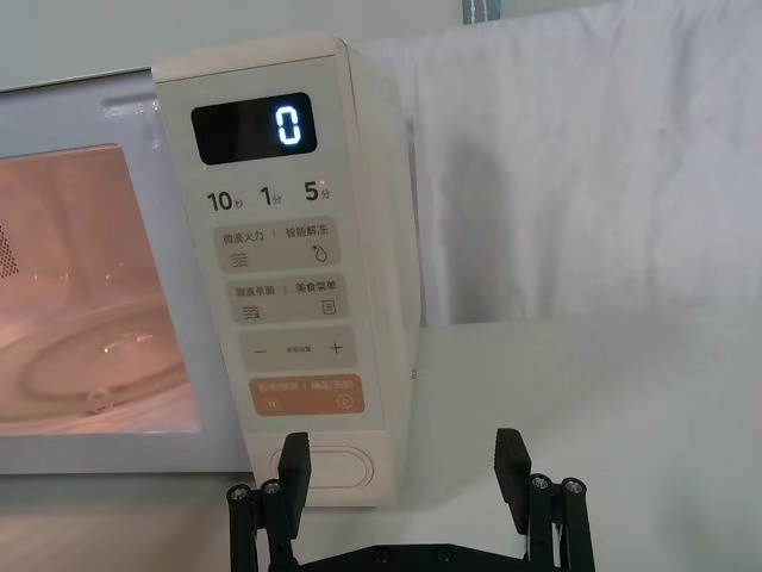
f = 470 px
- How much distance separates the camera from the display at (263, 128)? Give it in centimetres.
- About 19.4 centimetres from the camera.
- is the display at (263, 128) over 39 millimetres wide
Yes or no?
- No.
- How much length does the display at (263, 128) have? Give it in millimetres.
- I'd guess 51 millimetres.
